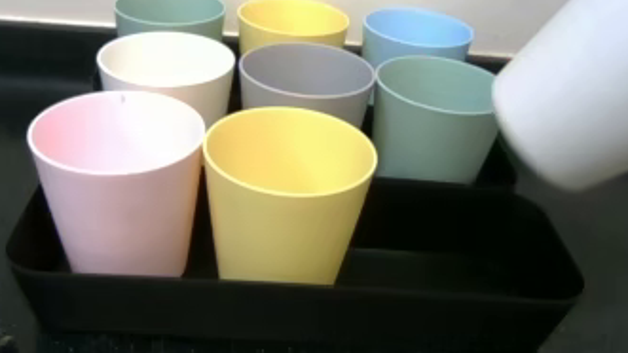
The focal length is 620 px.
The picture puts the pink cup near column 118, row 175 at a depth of 0.237 m.
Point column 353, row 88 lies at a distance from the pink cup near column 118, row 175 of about 0.165 m.
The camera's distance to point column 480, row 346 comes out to 0.288 m.
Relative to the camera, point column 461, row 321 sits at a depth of 0.277 m.
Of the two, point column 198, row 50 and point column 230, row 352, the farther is point column 198, row 50.
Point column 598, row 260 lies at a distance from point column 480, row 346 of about 0.126 m.
